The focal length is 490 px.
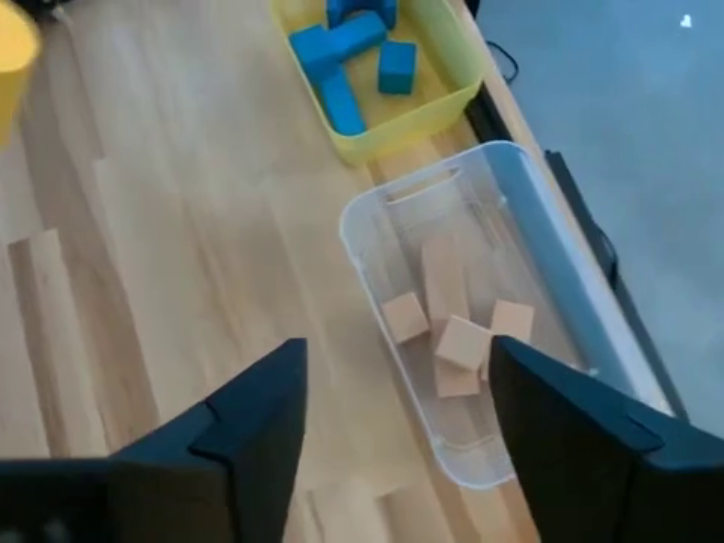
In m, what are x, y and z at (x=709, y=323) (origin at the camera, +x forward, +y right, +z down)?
(1.214, 0.865, 0.129)

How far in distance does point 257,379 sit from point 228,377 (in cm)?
31.6

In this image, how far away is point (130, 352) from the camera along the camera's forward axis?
38.5 centimetres

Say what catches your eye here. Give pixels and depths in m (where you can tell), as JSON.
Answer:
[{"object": "yellow bin", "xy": [447, 68], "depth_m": 0.417}, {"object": "clear bin", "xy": [528, 196]}]

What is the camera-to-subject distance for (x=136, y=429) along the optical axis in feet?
1.220

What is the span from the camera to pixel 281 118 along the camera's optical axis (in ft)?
1.408

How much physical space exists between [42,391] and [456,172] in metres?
0.377

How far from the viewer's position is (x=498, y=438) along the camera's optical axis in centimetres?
36.9

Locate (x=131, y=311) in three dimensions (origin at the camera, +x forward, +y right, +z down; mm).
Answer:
(392, -186, 32)

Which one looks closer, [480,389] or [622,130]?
[480,389]

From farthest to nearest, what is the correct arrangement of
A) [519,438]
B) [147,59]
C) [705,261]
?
[705,261] > [147,59] > [519,438]

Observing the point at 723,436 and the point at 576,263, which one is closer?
the point at 576,263

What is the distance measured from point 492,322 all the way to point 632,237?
109.4 centimetres

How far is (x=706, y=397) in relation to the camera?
3.845 feet

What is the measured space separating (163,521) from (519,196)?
1.251ft

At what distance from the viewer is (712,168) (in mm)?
1312

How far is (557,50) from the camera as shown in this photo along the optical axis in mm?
1419

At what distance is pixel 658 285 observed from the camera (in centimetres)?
124.0
